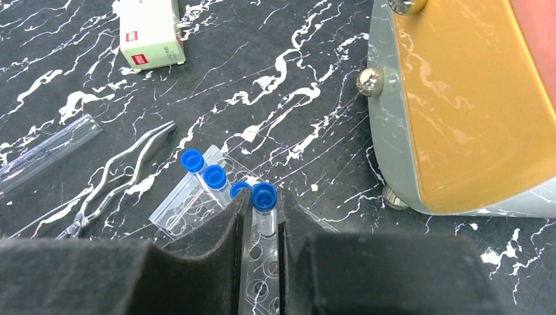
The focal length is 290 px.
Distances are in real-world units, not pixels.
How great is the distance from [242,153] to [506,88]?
0.204 m

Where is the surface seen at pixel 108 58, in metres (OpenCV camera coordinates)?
(-0.190, -0.114, 0.314)

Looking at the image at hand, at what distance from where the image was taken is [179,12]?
338 mm

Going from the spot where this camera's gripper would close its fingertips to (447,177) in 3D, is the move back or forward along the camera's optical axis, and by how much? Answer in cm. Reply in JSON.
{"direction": "back", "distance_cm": 2.2}

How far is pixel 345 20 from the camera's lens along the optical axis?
1.072ft

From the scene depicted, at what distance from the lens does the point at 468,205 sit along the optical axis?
11.8cm

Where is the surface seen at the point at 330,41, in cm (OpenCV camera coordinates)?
(5.8, -13.3, 31.6)

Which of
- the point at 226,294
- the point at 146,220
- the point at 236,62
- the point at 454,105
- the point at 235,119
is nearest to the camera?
the point at 226,294

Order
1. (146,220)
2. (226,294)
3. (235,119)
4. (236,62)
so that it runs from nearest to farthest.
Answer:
(226,294) < (146,220) < (235,119) < (236,62)

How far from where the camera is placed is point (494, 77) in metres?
0.100

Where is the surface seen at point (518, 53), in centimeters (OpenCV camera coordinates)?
(7.6, -3.4, 8.9)

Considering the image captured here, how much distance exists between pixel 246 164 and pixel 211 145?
0.039 metres

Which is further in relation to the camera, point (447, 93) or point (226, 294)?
point (447, 93)

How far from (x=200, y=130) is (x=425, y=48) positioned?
201 millimetres

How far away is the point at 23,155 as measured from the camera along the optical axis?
24.6 centimetres

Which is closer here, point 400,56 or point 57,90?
point 400,56

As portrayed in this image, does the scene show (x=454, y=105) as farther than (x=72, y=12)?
No

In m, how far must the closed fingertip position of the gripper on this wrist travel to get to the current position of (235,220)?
0.053

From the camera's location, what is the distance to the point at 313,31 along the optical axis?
321mm

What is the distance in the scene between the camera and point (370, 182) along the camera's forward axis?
0.824 feet

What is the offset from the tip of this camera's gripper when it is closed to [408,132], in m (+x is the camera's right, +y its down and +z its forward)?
(0.083, -0.034, 0.016)

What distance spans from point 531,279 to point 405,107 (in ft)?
0.590

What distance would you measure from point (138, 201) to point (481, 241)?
0.292m

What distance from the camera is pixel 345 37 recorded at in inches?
12.49

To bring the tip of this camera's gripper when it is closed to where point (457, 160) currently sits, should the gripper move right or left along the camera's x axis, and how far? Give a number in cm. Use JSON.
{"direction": "right", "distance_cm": 8.4}

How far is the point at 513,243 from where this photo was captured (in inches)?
9.00

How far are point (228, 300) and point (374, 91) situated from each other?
0.641ft
